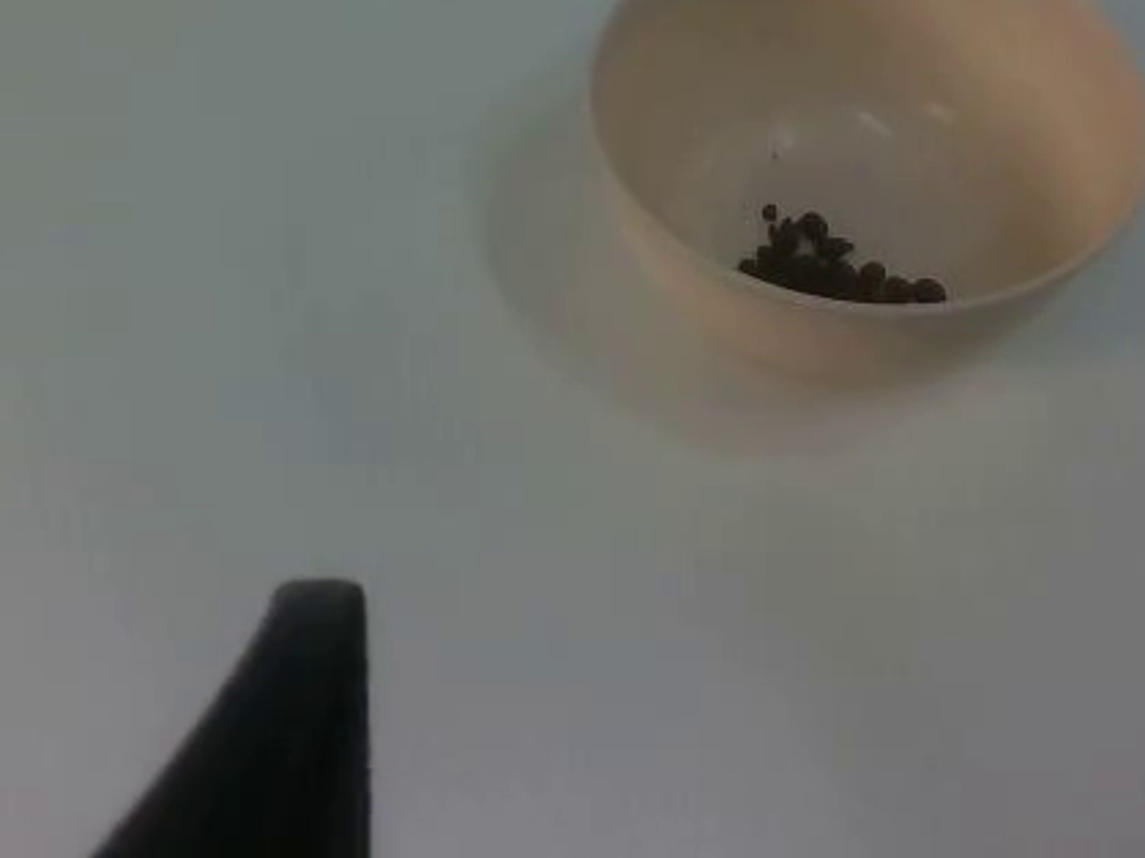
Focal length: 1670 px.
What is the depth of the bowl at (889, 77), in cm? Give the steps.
Physical size ≈ 14.6 cm
Edge pixels: (635, 243), (1097, 12)
Size in pixels = sqrt((1097 - 635)^2 + (243 - 12)^2) = 517 px
Depth = focal length * physical size / size in pixels = 1670 * 14.6 / 517 = 47.2 cm
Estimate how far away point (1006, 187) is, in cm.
49.1
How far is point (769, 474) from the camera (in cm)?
45.0
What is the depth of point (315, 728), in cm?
9.3
